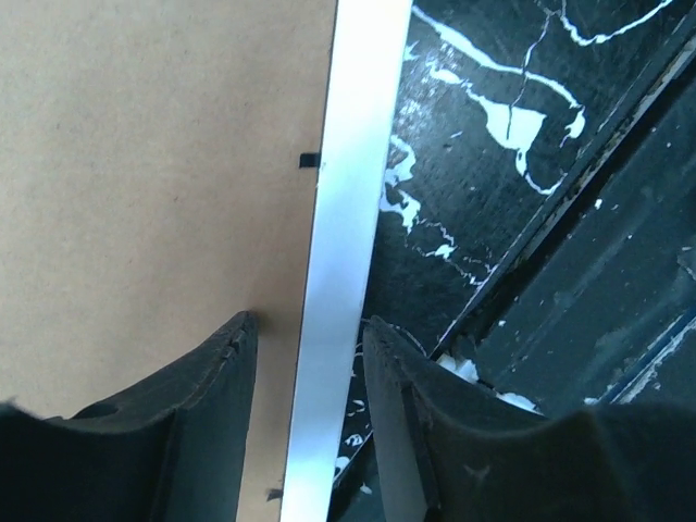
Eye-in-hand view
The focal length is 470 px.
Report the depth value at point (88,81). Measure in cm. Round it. I'd estimate 12 centimeters.
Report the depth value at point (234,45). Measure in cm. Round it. I'd estimate 12 centimeters.
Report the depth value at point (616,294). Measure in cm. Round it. I'd estimate 18 centimeters.
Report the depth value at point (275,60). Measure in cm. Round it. I'd estimate 12 centimeters.
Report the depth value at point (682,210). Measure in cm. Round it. I'd estimate 17 centimeters.
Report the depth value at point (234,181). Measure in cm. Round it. I'd estimate 14 centimeters.
